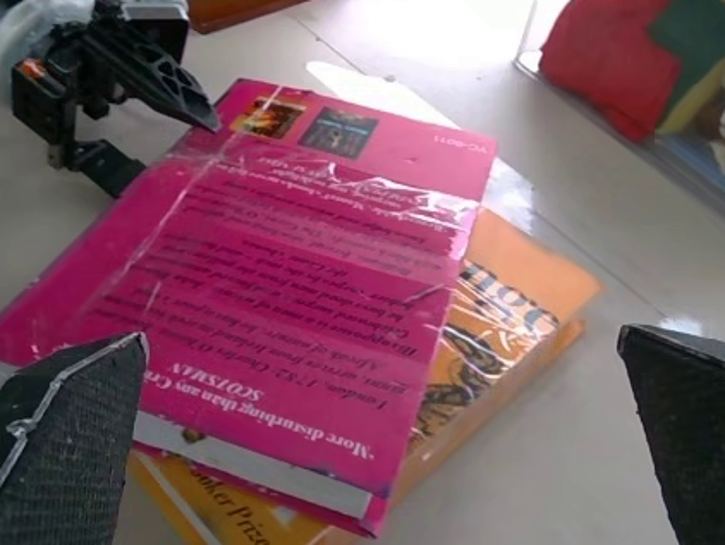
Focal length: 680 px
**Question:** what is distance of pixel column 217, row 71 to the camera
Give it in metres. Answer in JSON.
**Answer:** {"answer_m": 0.458}

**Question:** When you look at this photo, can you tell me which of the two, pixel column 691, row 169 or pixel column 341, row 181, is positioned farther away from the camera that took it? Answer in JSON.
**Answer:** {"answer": "pixel column 691, row 169"}

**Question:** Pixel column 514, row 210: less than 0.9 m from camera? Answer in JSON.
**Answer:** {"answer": true}

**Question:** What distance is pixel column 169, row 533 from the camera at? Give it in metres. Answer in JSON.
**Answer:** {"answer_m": 0.235}

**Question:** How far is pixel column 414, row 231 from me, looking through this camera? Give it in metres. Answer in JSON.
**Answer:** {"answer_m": 0.286}

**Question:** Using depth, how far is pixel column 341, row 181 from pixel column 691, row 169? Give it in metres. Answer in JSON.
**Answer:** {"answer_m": 0.259}

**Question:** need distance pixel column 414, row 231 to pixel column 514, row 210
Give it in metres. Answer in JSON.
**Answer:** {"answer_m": 0.133}

